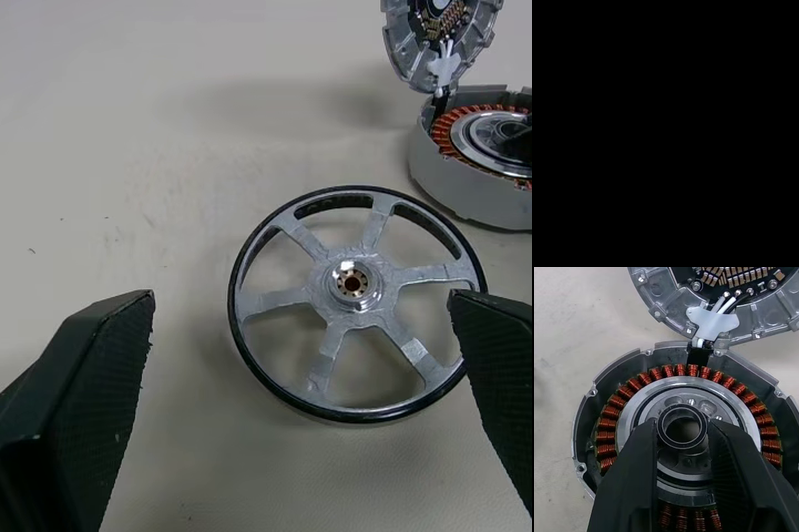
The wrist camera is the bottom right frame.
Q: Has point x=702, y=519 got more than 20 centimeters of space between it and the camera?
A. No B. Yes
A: A.
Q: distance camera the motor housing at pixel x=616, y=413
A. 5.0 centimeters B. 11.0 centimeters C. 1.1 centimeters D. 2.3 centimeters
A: B.
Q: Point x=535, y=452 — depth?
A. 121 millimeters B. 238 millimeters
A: A.
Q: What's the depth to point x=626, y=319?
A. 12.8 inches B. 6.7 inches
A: B.
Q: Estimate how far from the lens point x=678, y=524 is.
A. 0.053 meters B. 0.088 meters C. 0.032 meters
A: B.
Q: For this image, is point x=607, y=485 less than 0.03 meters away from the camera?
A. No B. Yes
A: A.
